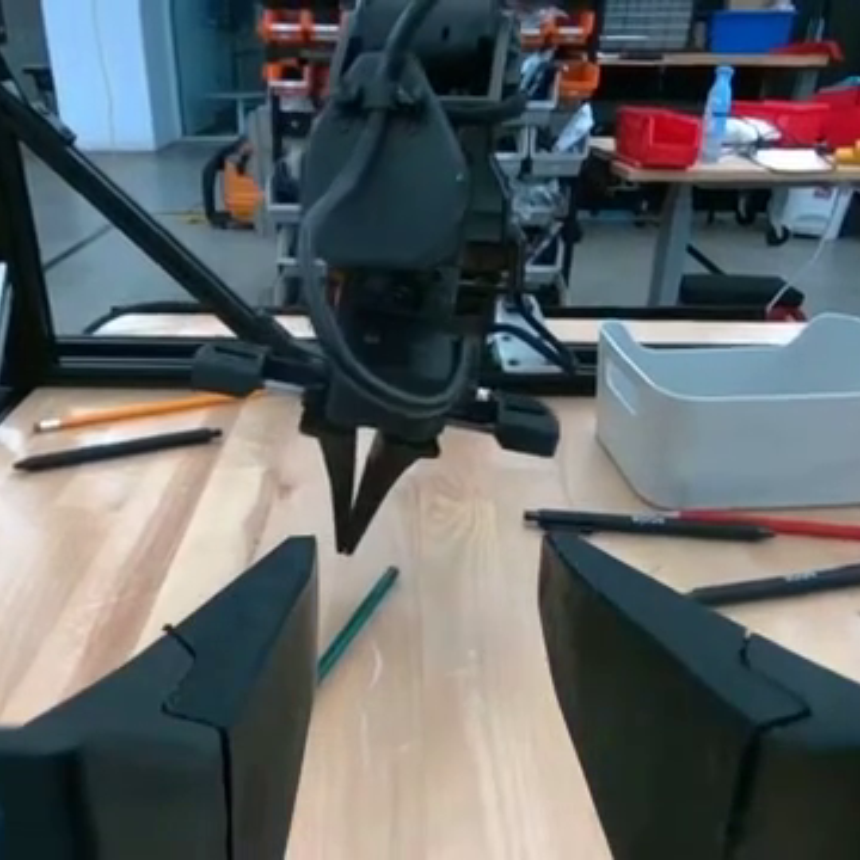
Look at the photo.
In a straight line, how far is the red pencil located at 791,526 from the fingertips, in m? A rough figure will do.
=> 0.43
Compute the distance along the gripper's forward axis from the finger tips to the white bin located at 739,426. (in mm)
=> 323
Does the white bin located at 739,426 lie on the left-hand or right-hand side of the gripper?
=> right
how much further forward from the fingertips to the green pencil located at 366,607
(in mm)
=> 249
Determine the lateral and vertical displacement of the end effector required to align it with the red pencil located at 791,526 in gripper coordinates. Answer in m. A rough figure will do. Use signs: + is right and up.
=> [0.25, -0.16]
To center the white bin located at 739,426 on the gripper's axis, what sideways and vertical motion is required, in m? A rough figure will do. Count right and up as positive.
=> [0.21, -0.10]
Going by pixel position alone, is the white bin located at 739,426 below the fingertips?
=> no
